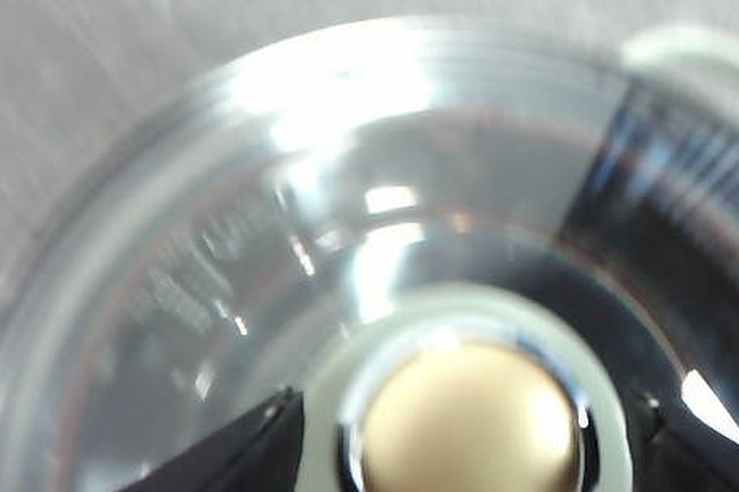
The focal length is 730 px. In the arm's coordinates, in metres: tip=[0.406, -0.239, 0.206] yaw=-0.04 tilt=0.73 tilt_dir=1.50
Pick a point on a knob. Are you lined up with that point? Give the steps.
Knob: pixel (467, 459)
Where the gripper would land if lowered straight down: (463, 409)
Error right in the picture: about 0.000 m
Error up in the picture: about -0.010 m
Picture right, in the arm's axes = (cos(yaw), sin(yaw)) = (cos(-0.04), sin(-0.04)) = (0.999, -0.040)
Picture up, in the arm's axes = (-sin(yaw), cos(yaw)) = (0.040, 0.999)
Move = error right * picture right + error up * picture up = 0.000 * (0.999, -0.040) + (-0.010) * (0.040, 0.999) = (0.000, -0.010) m
New position = tip + move = (0.406, -0.239) + (0.000, -0.010) = (0.406, -0.249) m
Distance to move = sqrt(0.000^2 + (-0.010)^2) = 0.010 m
Lined up (within 0.02 m)? 0.010 < 0.02, so yes
